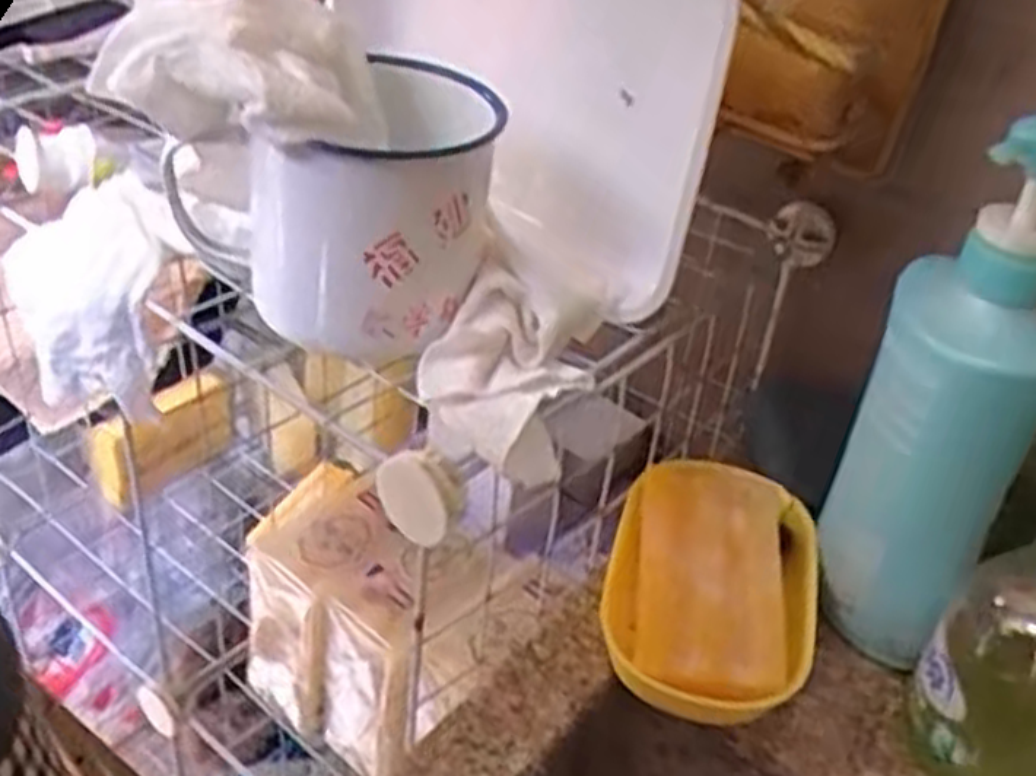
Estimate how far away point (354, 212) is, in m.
0.414
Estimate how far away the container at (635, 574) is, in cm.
50.5
